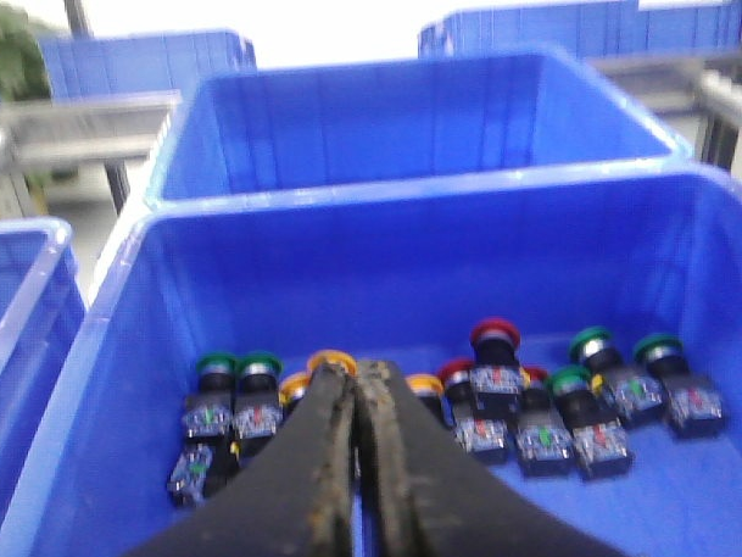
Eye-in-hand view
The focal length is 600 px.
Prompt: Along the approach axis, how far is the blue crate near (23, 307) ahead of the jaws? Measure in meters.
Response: ~0.228 m

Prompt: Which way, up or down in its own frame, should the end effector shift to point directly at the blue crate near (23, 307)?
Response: down

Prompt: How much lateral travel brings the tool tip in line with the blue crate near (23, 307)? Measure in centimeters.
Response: left 18.8 cm

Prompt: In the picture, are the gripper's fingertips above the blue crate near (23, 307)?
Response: no

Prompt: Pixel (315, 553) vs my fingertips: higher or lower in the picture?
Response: lower

